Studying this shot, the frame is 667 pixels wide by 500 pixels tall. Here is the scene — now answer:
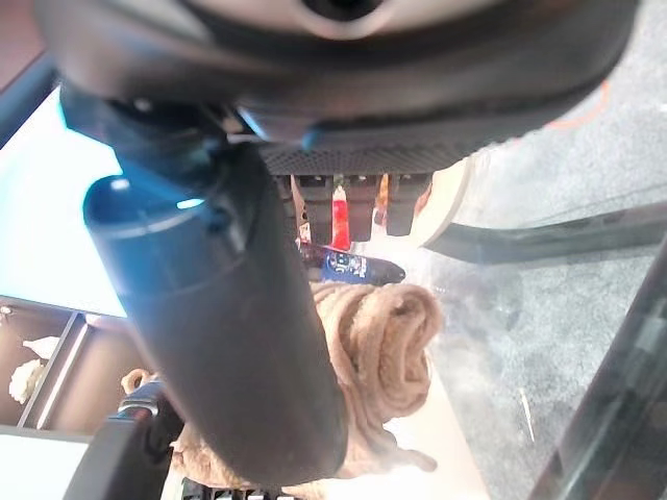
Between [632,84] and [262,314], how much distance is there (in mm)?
884

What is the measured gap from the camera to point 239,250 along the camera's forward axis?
60 millimetres

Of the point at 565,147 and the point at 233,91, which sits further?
the point at 565,147

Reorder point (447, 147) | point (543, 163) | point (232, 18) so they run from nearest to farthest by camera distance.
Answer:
point (232, 18) → point (447, 147) → point (543, 163)

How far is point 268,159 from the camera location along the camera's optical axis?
0.228 feet

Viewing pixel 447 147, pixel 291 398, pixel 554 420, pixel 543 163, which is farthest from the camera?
pixel 543 163

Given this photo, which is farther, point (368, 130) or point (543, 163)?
point (543, 163)

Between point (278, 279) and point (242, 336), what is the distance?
1.5 centimetres

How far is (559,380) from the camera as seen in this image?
595 millimetres

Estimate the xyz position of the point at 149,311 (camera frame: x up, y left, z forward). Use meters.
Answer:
(-0.010, 0.036, 0.063)

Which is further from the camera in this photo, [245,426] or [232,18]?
[245,426]

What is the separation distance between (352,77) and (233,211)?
0.030 meters

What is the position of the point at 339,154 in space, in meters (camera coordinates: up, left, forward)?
(0.023, -0.002, 0.068)

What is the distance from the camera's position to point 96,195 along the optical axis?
57 millimetres

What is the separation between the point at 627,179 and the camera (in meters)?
0.587

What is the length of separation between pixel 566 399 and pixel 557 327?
131mm

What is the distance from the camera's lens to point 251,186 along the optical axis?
60mm

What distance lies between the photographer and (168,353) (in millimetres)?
69

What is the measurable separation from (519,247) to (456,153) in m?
0.772

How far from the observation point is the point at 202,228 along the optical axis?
0.056 m

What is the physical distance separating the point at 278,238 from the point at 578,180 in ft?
2.696

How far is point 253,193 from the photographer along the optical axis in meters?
0.061

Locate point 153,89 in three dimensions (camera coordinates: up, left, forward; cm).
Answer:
(2.7, 2.8, 4.9)
